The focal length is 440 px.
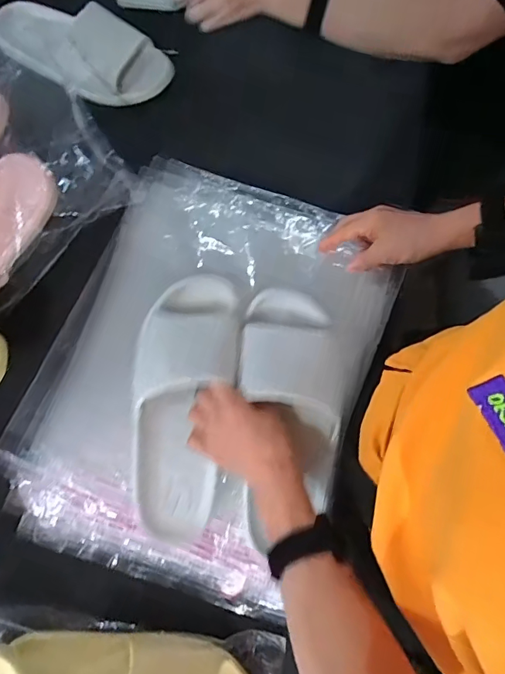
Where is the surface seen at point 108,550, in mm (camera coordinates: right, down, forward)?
(-149, 220, 462)

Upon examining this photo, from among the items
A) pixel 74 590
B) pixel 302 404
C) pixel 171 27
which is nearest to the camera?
pixel 302 404

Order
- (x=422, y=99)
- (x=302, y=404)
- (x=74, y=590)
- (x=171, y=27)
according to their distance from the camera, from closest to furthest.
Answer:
(x=302, y=404)
(x=74, y=590)
(x=171, y=27)
(x=422, y=99)

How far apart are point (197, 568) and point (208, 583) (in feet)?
0.060

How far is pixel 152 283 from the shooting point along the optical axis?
50.2 cm

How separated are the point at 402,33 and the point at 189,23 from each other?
0.277 m

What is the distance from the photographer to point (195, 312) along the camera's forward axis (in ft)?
1.598

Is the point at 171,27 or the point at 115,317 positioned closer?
the point at 115,317

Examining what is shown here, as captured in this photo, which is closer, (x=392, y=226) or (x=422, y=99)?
(x=392, y=226)

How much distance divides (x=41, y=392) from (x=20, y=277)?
13.8cm

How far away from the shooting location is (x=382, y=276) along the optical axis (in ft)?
1.659

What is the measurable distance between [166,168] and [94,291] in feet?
0.566

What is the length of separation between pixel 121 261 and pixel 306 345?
234 mm

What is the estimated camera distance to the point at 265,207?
0.516 meters

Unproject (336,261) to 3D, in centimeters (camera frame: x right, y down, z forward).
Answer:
(10.1, -9.1, 52.0)

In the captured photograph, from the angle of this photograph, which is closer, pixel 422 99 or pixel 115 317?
pixel 115 317

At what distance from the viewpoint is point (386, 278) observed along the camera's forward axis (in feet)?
1.657

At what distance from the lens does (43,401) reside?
46.7 cm

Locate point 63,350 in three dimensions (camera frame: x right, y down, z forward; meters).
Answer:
(-0.207, 0.014, 0.475)

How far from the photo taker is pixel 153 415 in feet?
1.514

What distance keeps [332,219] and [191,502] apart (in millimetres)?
360

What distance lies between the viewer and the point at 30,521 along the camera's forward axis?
0.449 m

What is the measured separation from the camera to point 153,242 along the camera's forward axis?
0.511 m
